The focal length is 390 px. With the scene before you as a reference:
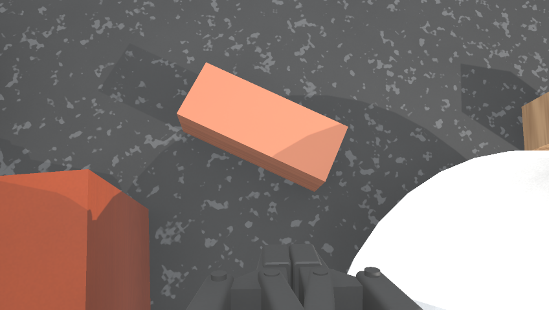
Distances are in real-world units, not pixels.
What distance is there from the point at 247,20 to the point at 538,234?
0.19 m

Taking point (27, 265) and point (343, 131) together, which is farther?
point (343, 131)

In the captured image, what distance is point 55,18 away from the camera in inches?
8.39

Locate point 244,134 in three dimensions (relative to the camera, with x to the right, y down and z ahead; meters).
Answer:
(-0.014, -0.009, 0.179)

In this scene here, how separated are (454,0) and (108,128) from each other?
21.8cm

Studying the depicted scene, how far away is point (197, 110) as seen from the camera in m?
0.18

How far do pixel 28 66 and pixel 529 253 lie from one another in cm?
27.2

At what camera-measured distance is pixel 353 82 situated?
22.0cm

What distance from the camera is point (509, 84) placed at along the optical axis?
0.23 m

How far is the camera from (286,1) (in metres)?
0.23

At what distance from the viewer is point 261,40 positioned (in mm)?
222

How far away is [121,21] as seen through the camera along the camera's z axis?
216mm

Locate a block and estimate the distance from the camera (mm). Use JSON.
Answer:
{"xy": [261, 127], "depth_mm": 181}

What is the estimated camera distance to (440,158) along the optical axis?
0.21m

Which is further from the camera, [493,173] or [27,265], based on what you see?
[493,173]

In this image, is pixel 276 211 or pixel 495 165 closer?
pixel 495 165

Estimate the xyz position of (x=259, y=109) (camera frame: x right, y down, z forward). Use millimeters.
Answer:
(-7, -21, 183)

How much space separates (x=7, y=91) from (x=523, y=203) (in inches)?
10.21
